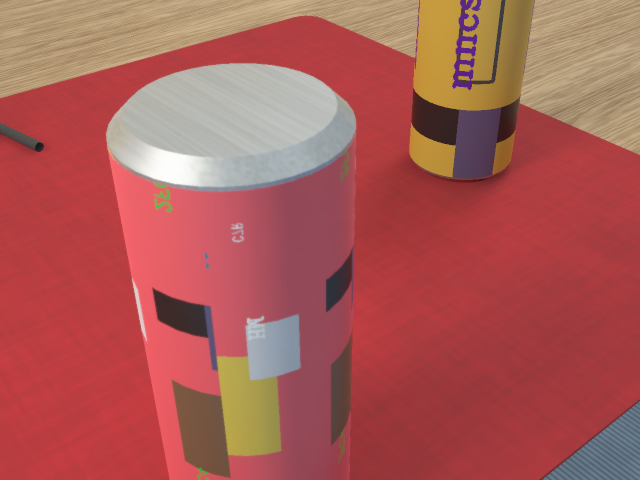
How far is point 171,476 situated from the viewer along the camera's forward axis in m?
0.216

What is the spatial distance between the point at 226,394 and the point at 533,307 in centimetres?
17.6

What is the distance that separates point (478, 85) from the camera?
0.362 metres

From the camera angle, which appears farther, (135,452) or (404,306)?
(404,306)

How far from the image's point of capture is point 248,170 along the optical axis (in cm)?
14.7

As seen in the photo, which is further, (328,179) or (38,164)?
(38,164)

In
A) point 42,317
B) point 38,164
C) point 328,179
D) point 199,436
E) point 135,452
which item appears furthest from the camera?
point 38,164

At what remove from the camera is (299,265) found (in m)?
0.162

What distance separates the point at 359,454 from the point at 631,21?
0.460 m

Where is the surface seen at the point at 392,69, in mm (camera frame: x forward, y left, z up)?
(514, -48, 112)

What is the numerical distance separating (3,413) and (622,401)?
21.7 centimetres

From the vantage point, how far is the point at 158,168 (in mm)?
149

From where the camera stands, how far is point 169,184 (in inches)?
5.84

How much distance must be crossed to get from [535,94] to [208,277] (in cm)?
37.4

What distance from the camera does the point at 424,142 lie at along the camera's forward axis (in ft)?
1.283

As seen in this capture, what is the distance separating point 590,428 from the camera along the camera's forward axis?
265mm

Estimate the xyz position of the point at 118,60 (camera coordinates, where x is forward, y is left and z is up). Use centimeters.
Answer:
(53.5, 13.7, 12.2)

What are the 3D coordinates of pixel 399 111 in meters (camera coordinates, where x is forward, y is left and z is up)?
(0.464, -0.047, 0.076)

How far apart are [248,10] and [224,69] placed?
457 millimetres

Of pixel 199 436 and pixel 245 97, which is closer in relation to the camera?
pixel 245 97

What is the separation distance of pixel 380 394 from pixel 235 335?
4.85 inches

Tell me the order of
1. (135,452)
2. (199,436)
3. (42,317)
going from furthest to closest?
(42,317) > (135,452) > (199,436)

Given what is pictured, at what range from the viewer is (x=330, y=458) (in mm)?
206
